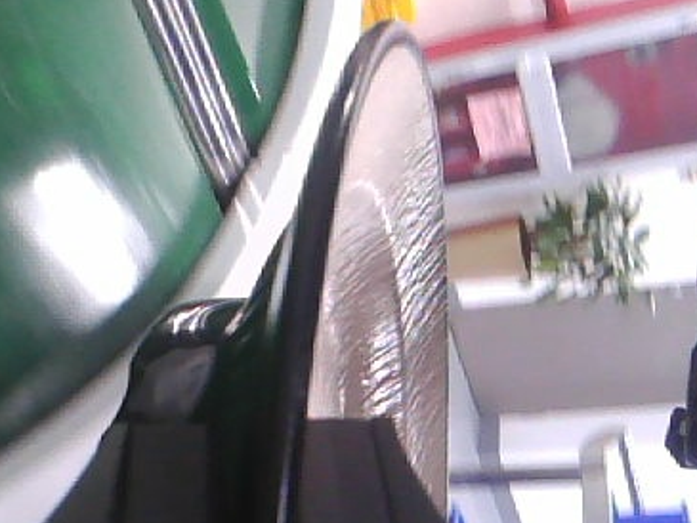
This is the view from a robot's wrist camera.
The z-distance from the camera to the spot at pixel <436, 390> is 0.263m.
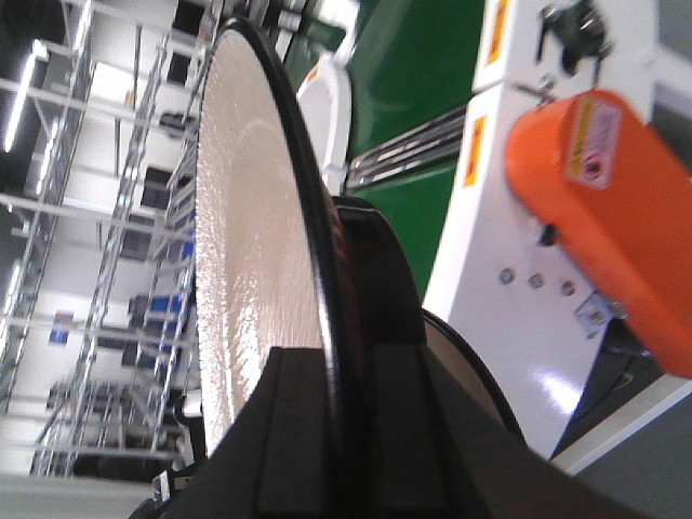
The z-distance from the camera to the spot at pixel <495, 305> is 0.683m.
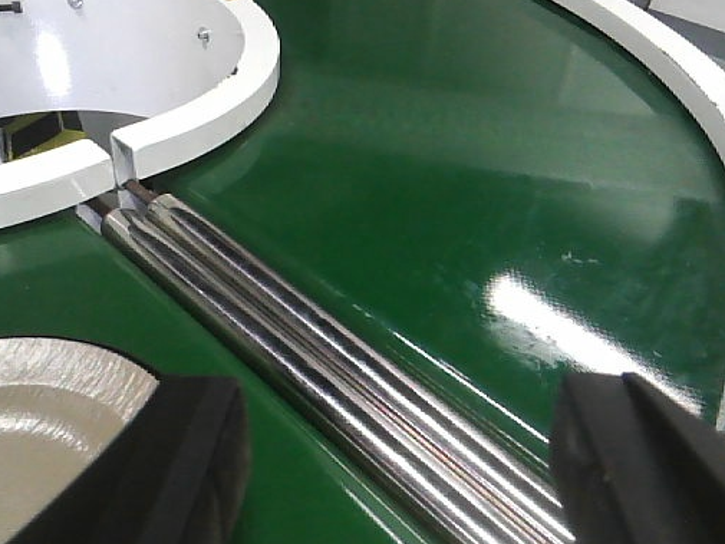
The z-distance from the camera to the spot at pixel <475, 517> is 0.428m.
